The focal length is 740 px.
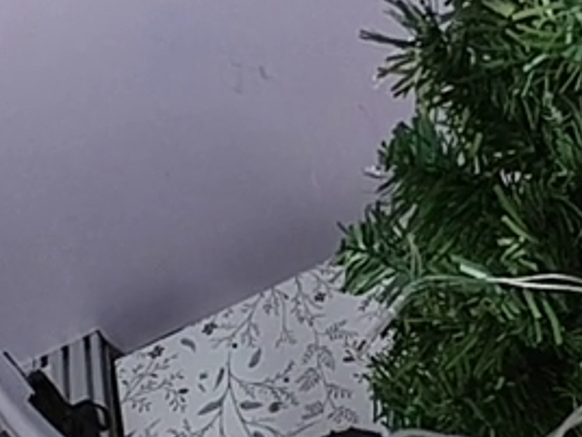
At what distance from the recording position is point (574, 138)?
249 mm

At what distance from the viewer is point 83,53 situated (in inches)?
27.84

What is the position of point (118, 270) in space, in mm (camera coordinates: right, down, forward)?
(-196, 59, 825)

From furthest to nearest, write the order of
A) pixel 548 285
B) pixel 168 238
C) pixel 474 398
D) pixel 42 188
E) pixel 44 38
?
pixel 168 238 > pixel 42 188 > pixel 44 38 > pixel 474 398 > pixel 548 285

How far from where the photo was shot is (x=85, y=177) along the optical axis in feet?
2.512

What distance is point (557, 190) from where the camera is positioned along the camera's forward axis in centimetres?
24.4

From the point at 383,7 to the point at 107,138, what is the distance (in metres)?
0.319

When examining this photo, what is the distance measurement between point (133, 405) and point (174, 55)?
353 mm

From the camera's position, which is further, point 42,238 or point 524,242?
point 42,238

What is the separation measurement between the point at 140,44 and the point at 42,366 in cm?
39.1

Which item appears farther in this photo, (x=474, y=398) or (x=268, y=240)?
(x=268, y=240)

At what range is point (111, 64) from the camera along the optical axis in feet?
2.358

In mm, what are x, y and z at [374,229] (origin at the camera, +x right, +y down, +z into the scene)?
(39, 5, 344)

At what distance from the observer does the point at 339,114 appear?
80.4cm

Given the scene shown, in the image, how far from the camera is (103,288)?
83.1 cm

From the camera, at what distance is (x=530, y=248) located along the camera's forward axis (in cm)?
22.0

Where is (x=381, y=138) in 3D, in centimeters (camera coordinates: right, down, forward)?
(10.1, -9.1, 82.7)

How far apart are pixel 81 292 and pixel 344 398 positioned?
0.355 meters

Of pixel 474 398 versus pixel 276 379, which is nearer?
pixel 474 398

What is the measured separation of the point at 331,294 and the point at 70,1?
392 millimetres

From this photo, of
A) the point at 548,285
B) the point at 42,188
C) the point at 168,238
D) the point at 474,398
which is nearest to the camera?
the point at 548,285

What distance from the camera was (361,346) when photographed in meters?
0.674

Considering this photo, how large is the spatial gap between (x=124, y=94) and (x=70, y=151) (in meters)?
0.083
